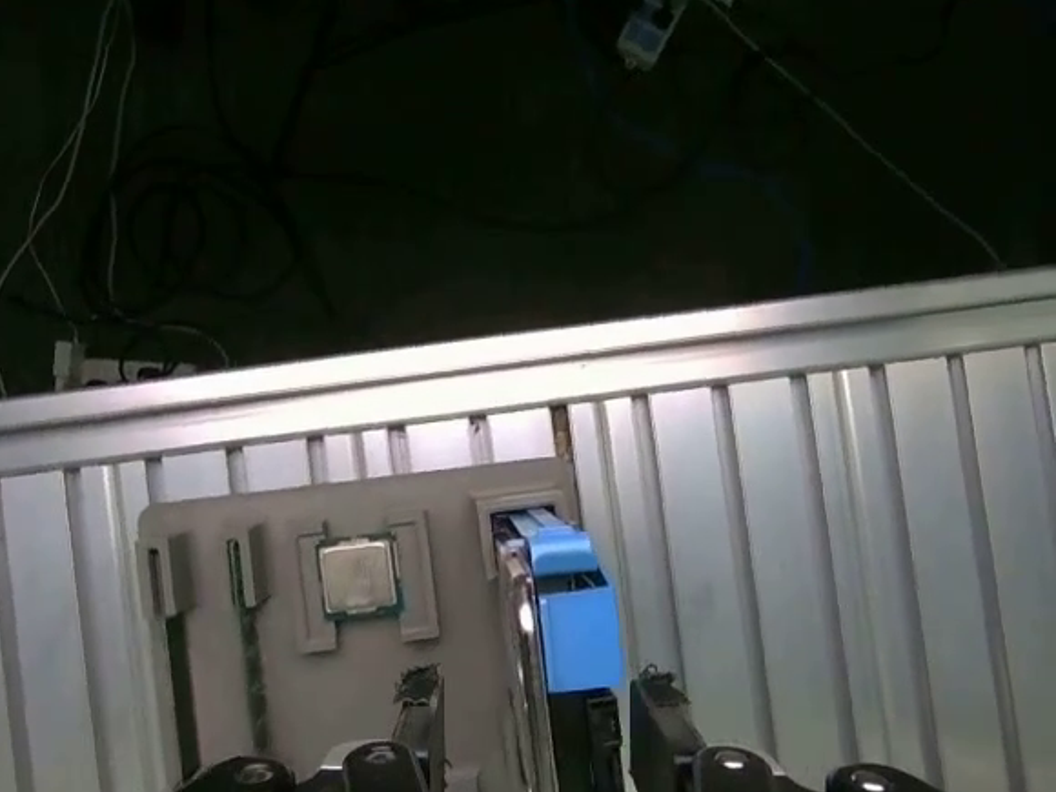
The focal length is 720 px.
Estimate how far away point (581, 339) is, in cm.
35.0
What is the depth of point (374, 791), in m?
0.093
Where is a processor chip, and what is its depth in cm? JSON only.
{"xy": [357, 568], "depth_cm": 32.6}
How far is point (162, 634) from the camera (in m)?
0.322
